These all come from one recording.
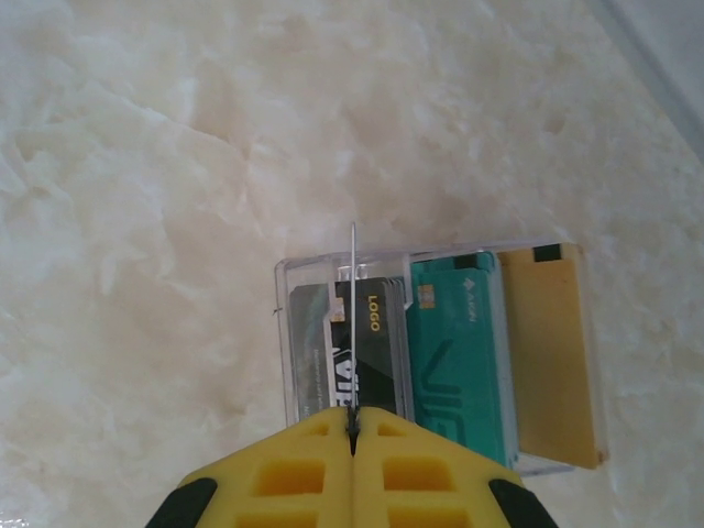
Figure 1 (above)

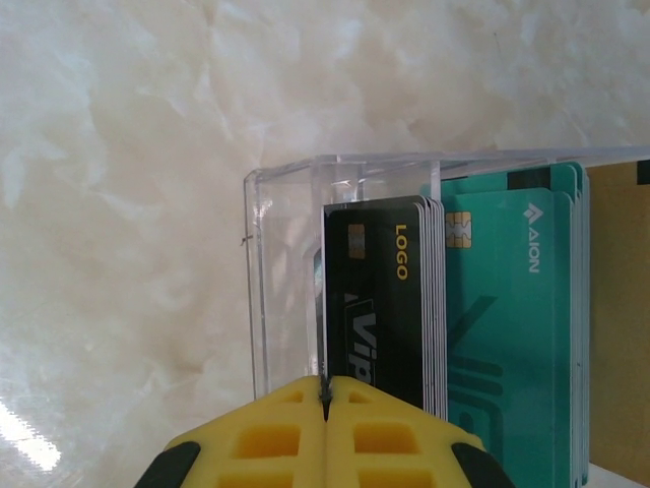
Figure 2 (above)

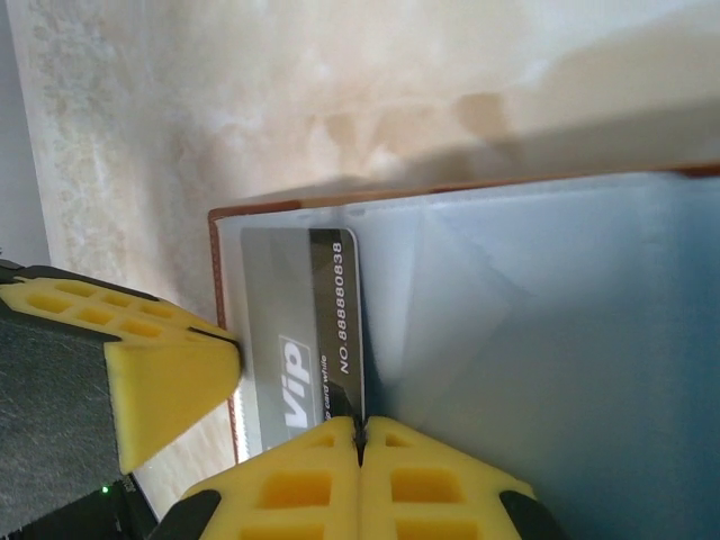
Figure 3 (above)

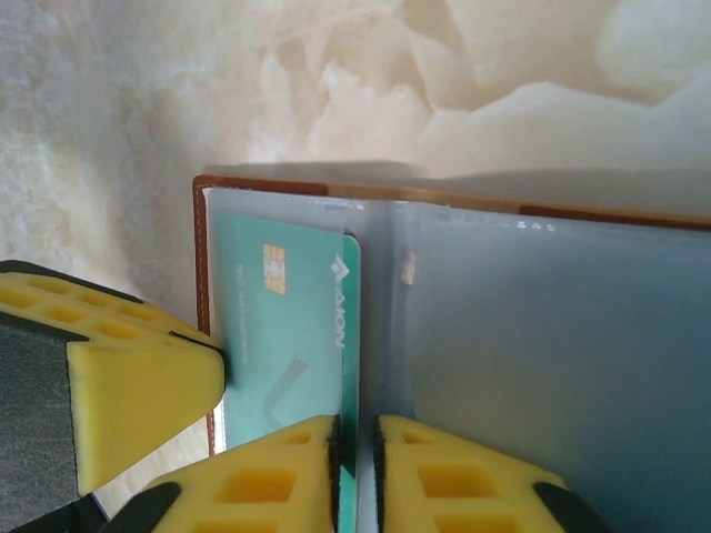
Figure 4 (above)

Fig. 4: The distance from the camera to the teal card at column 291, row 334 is ten centimetres.
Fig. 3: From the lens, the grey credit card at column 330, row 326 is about ten centimetres away.
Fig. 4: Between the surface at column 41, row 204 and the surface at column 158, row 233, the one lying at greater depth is the surface at column 41, row 204.
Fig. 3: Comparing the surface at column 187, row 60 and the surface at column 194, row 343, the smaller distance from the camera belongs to the surface at column 194, row 343.
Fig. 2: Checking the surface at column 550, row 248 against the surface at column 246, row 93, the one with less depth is the surface at column 550, row 248.
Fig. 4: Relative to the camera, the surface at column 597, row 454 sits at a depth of seven centimetres.
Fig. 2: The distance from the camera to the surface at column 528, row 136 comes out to seventeen centimetres.
